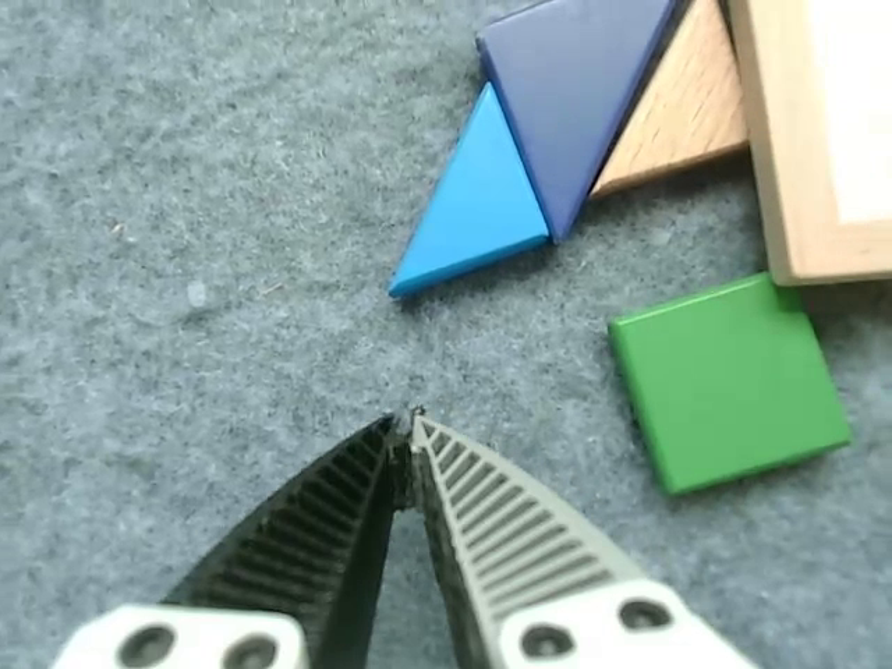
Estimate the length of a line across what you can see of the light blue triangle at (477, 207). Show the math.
Actual size ~ 2.4 cm
Edge pixels: (436, 188), (544, 240)
Apparent size = sqrt((544 - 436)**2 + (240 - 188)**2) = 120 px
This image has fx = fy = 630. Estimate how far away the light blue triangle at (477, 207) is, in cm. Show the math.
Distance = focal length * actual size / apparent size = 630 * 2.4 / 120 = 12.6 cm
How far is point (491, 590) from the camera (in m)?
0.081
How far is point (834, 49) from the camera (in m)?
0.124
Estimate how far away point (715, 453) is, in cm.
11.7
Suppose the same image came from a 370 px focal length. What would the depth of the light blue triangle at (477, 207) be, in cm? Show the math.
Distance = focal length * actual size / apparent size = 370 * 2.4 / 120 = 7.4 cm
